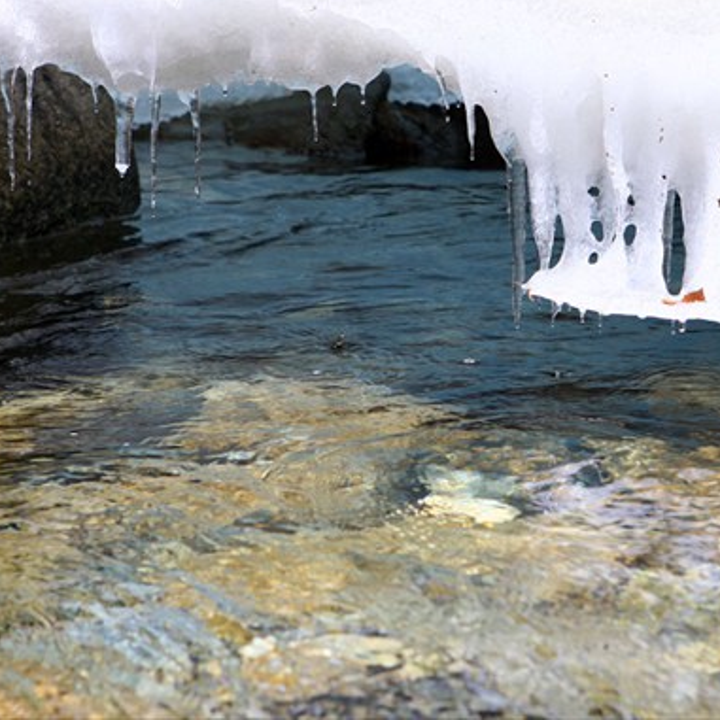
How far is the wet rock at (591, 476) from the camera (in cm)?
311.5
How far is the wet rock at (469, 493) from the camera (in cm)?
297.9
